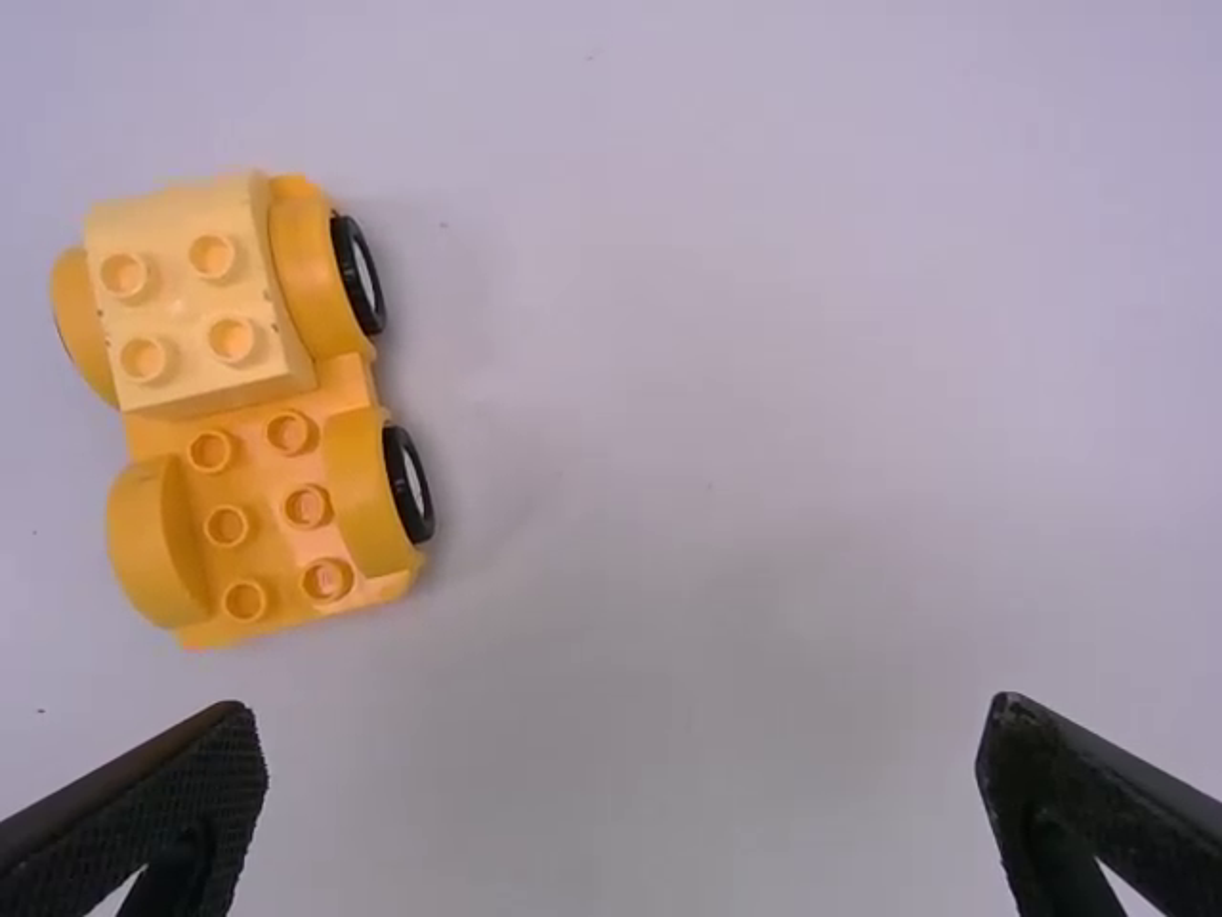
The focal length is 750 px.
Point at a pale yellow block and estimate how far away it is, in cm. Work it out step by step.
Position in the image: (201, 335)
Edges: (170, 187), (221, 408)
Size in the image = √((221 − 170)² + (408 − 187)²) = 227 px
Real size ≈ 4.4 cm
Depth = focal length × real size / size in the image = 750 × 4.4 / 227 = 14.5 cm
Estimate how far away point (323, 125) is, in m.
0.181
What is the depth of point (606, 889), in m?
0.179
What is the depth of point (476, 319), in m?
0.182
